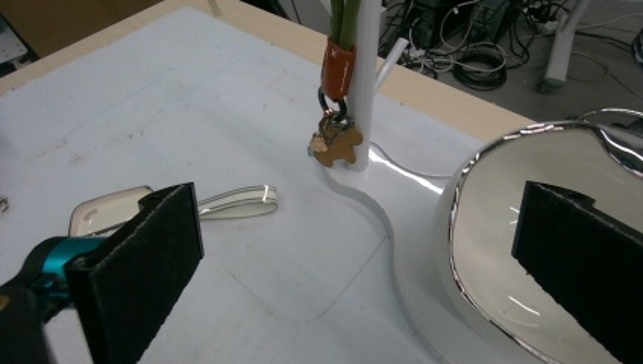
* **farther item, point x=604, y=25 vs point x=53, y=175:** point x=604, y=25
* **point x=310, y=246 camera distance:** 26.2 centimetres
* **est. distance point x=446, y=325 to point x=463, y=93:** 28.1 centimetres
